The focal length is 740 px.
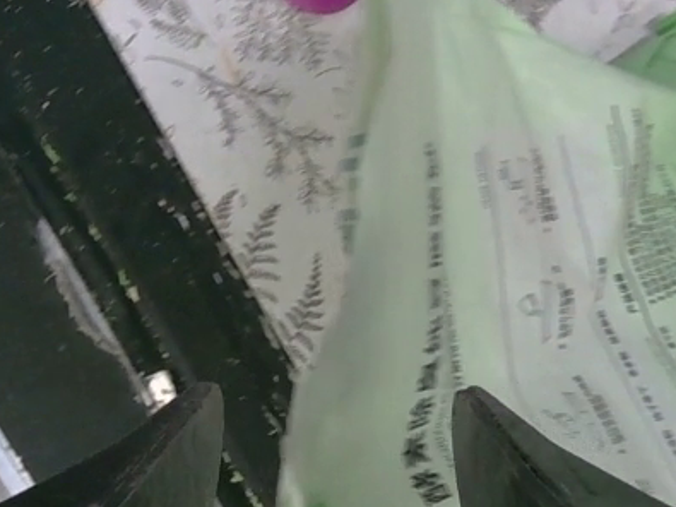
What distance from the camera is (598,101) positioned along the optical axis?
295 mm

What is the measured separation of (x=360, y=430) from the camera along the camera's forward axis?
212mm

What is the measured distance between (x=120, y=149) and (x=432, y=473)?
19.0cm

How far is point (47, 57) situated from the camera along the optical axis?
12.42 inches

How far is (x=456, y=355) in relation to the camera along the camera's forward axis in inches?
9.92

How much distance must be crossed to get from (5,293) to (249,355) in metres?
0.104

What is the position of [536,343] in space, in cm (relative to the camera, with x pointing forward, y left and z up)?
(27.3, -7.4, -3.4)

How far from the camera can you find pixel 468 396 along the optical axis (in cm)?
13.5

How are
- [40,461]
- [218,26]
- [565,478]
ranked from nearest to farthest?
1. [565,478]
2. [40,461]
3. [218,26]

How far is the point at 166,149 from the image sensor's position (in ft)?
1.069

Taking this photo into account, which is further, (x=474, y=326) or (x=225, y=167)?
(x=225, y=167)

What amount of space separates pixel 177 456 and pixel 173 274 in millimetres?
222

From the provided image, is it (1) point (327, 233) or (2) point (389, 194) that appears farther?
(1) point (327, 233)

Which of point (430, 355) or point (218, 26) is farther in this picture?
point (218, 26)

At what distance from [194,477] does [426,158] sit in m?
0.146

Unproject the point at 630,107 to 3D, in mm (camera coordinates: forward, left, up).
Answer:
(300, -117, 58)

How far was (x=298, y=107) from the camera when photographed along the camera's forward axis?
340 millimetres

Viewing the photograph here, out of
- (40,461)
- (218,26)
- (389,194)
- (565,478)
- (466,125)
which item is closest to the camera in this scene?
(565,478)

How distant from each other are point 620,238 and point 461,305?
0.091 m

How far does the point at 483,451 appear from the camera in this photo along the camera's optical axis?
11.6 cm

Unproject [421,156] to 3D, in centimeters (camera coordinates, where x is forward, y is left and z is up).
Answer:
(23.6, -2.6, 3.0)

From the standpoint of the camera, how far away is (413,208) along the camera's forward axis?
0.228 metres
